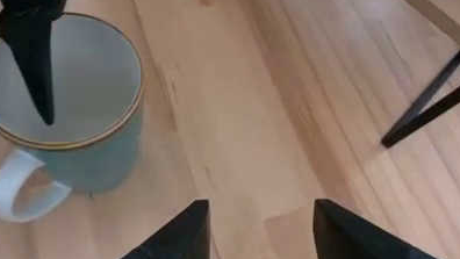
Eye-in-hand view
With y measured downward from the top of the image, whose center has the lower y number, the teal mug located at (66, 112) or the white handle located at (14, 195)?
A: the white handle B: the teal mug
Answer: B: the teal mug
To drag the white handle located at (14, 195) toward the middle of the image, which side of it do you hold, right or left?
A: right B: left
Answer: A: right
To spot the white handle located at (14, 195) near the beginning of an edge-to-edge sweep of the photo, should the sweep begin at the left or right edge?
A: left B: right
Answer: A: left
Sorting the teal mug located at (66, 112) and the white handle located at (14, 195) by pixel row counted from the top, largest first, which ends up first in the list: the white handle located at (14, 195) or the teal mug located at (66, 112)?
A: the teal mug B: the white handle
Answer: B: the white handle
